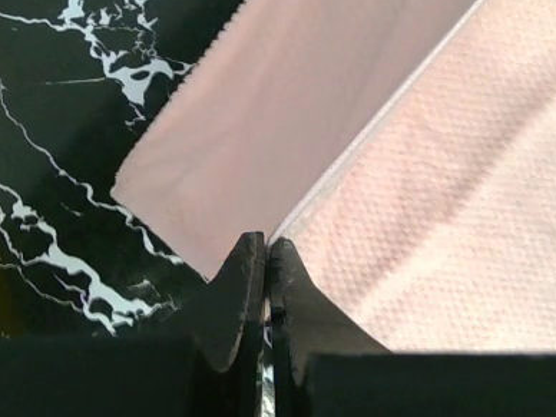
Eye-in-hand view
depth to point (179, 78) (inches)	11.4
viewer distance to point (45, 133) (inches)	11.3
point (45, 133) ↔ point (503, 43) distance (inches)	9.8
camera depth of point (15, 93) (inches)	11.2
